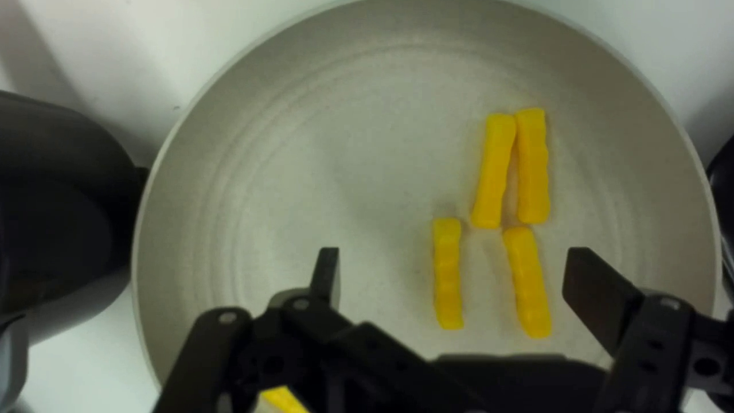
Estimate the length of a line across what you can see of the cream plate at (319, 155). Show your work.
True span ≈ 22.5 cm
Edges: (144, 195), (702, 173)
Span in the image = sqrt((702 - 144)^2 + (195 - 173)^2) = 558 px
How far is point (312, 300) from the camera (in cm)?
11.8
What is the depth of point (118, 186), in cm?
18.3
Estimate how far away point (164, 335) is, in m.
0.19
